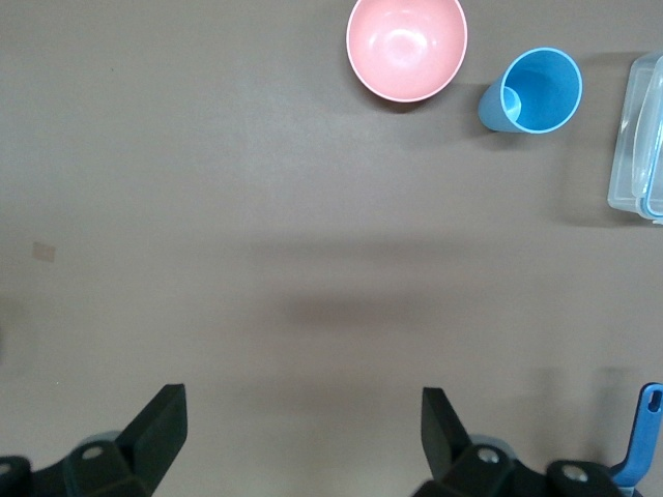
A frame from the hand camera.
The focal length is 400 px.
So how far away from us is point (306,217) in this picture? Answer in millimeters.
532

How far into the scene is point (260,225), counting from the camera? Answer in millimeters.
534

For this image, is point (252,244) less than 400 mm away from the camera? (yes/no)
no

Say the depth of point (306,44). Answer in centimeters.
49

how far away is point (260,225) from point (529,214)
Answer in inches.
14

